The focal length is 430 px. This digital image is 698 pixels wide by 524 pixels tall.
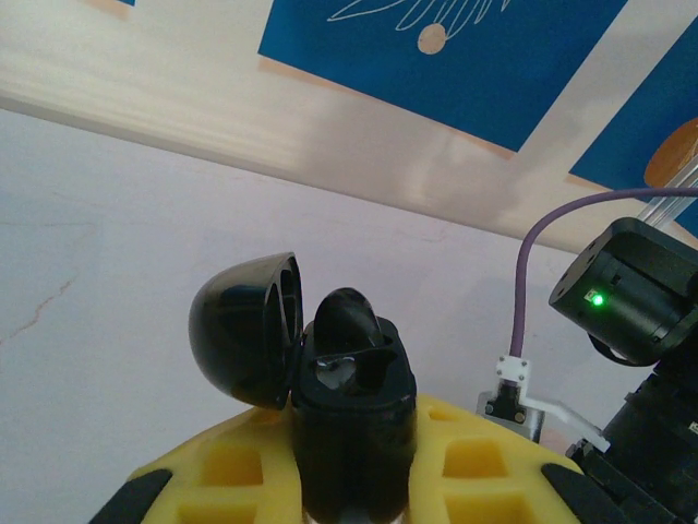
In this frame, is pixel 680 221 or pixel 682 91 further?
pixel 680 221

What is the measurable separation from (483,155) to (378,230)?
0.733 ft

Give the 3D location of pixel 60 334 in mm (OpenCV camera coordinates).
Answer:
(-187, 47, 274)

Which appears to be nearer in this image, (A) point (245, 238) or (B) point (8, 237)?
(B) point (8, 237)

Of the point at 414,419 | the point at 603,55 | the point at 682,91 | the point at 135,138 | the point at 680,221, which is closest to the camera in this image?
the point at 414,419

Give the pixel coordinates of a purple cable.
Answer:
(520, 287)

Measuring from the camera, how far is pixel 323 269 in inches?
17.52

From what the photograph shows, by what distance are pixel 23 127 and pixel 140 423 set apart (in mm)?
334

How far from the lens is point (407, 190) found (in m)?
0.653

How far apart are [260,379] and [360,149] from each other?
541 millimetres

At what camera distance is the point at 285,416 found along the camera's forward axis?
0.256 ft

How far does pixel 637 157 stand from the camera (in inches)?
29.17

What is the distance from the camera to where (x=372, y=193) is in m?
0.640

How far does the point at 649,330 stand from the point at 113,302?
1.125 ft

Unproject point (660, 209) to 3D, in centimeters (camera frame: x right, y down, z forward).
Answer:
(61.0, -10.3, 83.3)

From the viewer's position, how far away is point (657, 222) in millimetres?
841

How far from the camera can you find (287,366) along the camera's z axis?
79mm

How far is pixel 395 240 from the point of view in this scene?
21.92 inches
